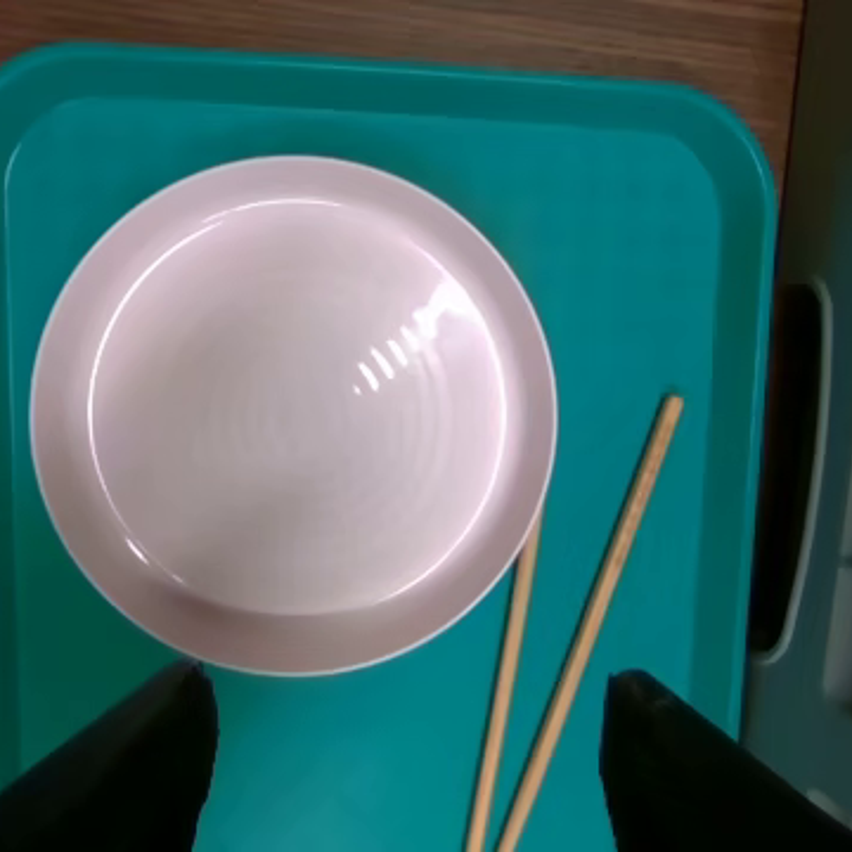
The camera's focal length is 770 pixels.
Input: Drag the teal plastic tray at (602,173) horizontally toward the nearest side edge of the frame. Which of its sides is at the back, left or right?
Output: left
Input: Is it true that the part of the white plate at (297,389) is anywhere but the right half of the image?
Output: yes
